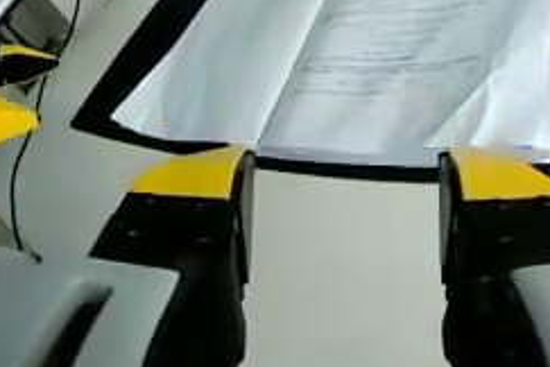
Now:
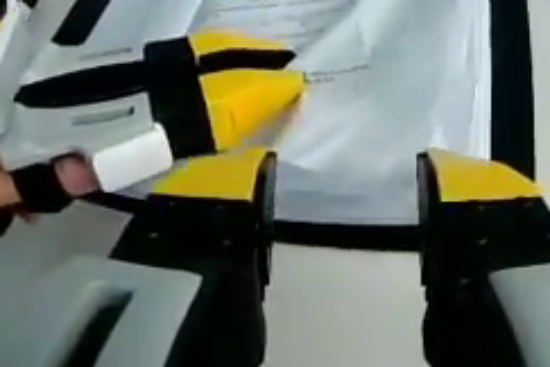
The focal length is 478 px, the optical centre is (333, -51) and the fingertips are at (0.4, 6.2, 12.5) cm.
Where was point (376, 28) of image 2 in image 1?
[478, 39]
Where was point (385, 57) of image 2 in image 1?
[484, 69]
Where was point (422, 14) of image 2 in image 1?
[512, 33]
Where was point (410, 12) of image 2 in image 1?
[503, 30]
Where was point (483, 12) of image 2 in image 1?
out of view
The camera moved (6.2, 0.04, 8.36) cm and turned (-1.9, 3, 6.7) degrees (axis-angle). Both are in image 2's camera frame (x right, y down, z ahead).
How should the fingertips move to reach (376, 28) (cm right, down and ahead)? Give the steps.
In image 1: (478, 39)
Lens distortion: too large to triangulate
Depth ≈ 20.3 cm
Right of the camera = (x − centre x) × depth ÷ focal length = (376 − 333) × 20.3 ÷ 478 = 1.8 cm
Down from the camera = (y − centre y) × depth ÷ focal length = (28 − (-51)) × 20.3 ÷ 478 = 3.4 cm
Offset = (right, down, depth) − fingertips = (1.8, 3.4, 20.3) − (0.4, 6.2, 12.5) = (1.4, -2.8, 7.8) cm
Would the fingertips close on that exact spot? no
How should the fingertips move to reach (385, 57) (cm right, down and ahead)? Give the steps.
In image 1: (484, 69)
Lens distortion: too large to triangulate
Depth ≈ 18.7 cm
Right of the camera = (x − centre x) × depth ÷ focal length = (385 − 333) × 18.7 ÷ 478 = 2.0 cm
Down from the camera = (y − centre y) × depth ÷ focal length = (57 − (-51)) × 18.7 ÷ 478 = 4.2 cm
Offset = (right, down, depth) − fingertips = (2.0, 4.2, 18.7) − (0.4, 6.2, 12.5) = (1.6, -2.0, 6.2) cm
Would the fingertips close on that exact spot? no
